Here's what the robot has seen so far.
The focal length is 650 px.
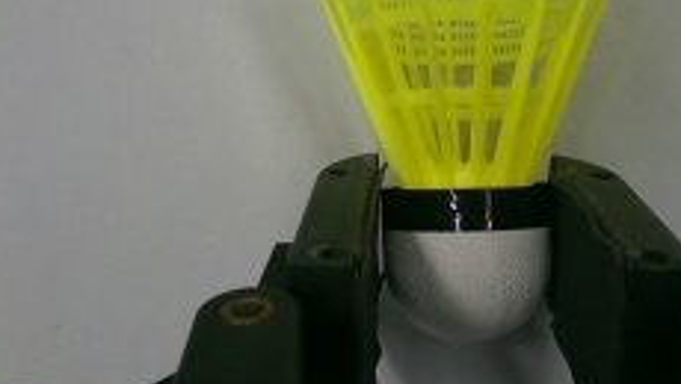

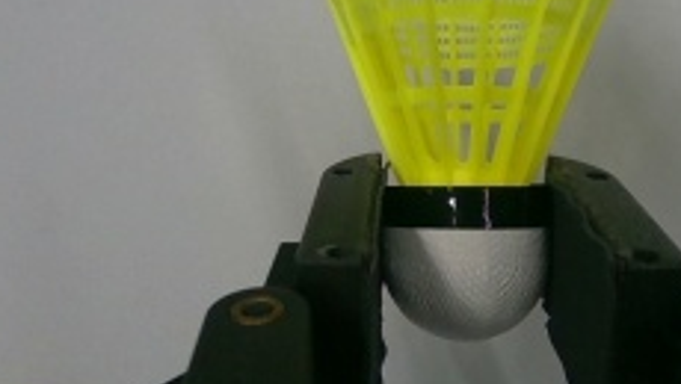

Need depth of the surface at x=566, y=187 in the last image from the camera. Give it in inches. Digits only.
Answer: 3.4
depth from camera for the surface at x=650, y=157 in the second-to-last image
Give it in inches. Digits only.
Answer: 4.4
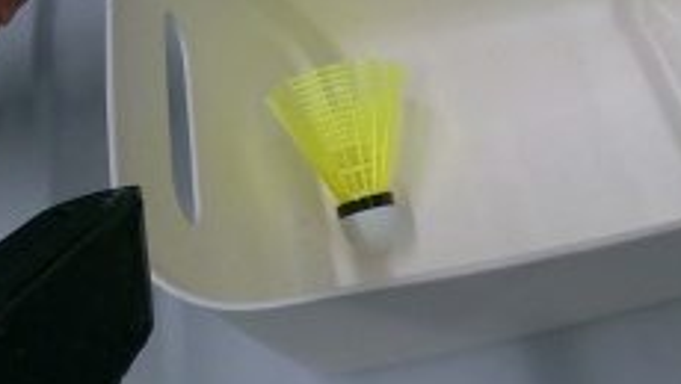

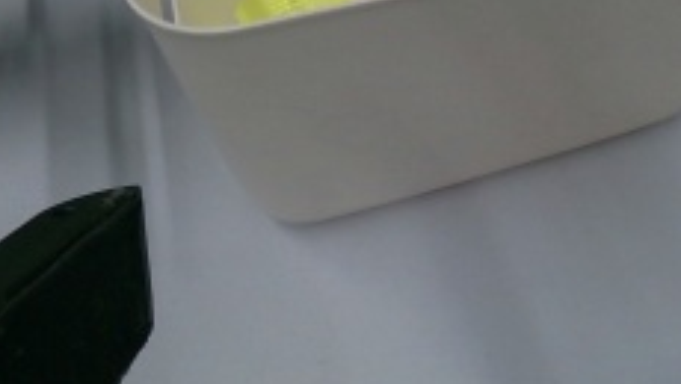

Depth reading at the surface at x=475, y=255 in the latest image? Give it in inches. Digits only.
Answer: 12.0
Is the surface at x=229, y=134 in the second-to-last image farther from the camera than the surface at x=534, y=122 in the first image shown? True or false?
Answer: true
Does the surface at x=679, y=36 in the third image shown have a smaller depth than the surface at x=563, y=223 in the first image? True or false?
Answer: false
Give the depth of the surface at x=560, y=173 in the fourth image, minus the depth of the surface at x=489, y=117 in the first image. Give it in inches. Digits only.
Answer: 9.4
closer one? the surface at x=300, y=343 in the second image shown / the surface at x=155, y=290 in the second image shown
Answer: surface at x=300, y=343 in the second image shown
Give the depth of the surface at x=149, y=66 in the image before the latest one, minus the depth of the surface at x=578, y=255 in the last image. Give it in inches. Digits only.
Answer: -3.7
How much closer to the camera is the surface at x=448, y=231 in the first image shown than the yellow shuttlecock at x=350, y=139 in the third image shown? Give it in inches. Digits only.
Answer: 7.7
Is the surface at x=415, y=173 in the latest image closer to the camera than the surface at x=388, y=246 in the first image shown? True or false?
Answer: false
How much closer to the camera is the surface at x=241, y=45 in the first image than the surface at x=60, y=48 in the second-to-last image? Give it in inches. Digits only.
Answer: 9.7
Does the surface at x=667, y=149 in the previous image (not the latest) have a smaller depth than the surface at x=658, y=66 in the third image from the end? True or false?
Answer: false
